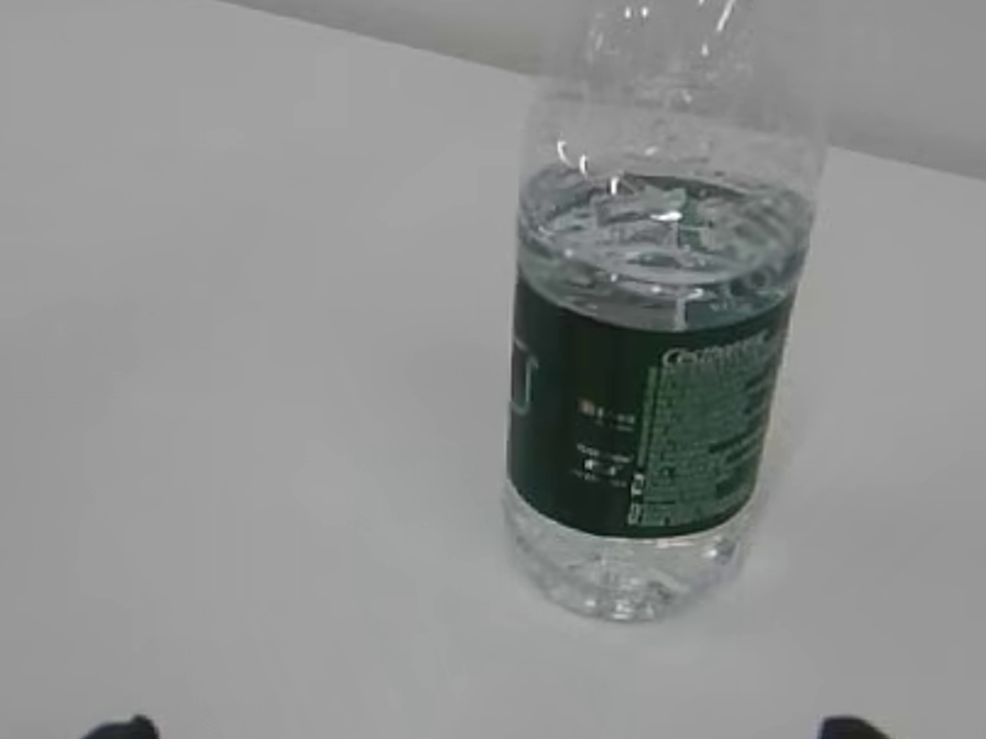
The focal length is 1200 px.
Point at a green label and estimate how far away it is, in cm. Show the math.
Position in the image: (639, 424)
Edge pixels: (511, 404), (767, 425)
Apparent size = √((767 - 511)² + (425 - 404)²) = 257 px
Real size ≈ 5.6 cm
Distance from the camera = focal length · real size / apparent size = 1200 · 5.6 / 257 = 26.1 cm
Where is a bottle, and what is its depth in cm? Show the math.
Position in the image: (671, 143)
Edge pixels: (517, 277), (792, 302)
Apparent size = √((792 - 517)² + (302 - 277)²) = 276 px
Real size ≈ 5.6 cm
Distance from the camera = focal length · real size / apparent size = 1200 · 5.6 / 276 = 24.3 cm
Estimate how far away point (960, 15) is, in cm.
46.8
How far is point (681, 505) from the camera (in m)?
0.26
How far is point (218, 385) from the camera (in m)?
0.35
